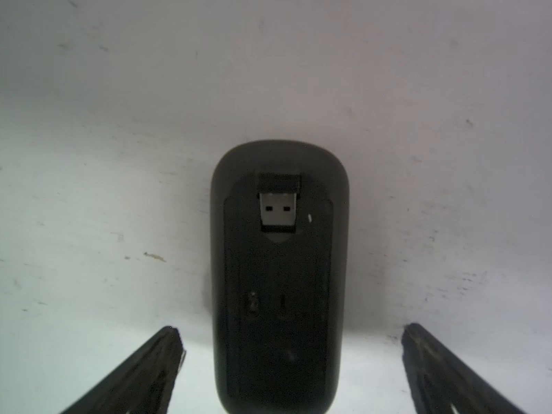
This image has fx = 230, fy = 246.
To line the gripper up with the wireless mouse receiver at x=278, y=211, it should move 0.5 centimetres to the left and 4.8 centimetres up.
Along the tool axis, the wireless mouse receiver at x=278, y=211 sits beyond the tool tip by 1.1 centimetres.
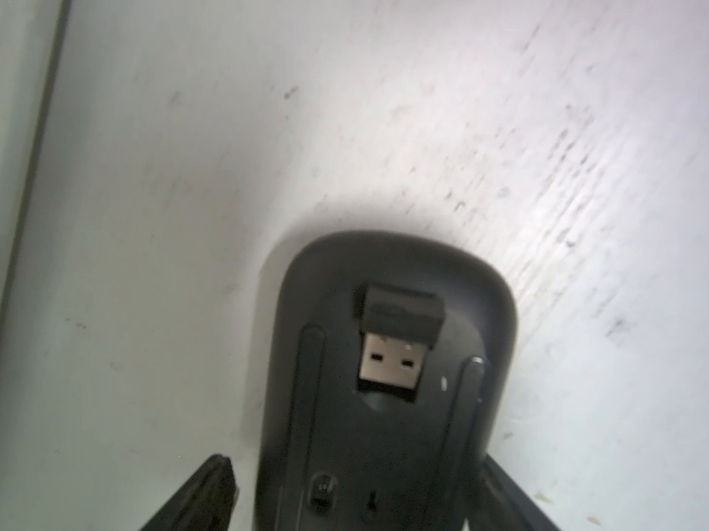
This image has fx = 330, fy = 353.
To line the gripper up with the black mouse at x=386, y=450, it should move 0.8 centimetres to the right and 2.4 centimetres up.
